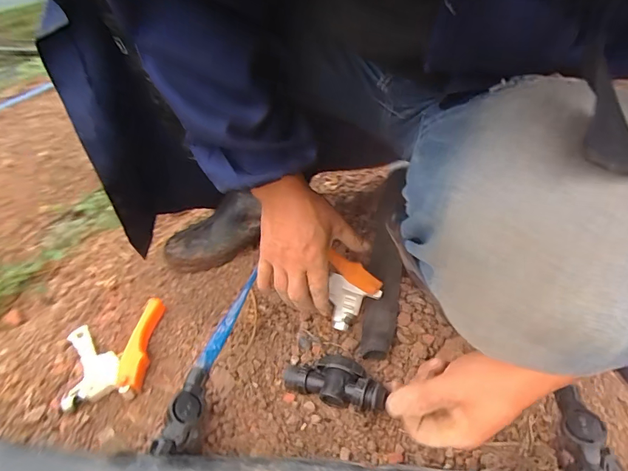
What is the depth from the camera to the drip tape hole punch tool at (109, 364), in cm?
50.5
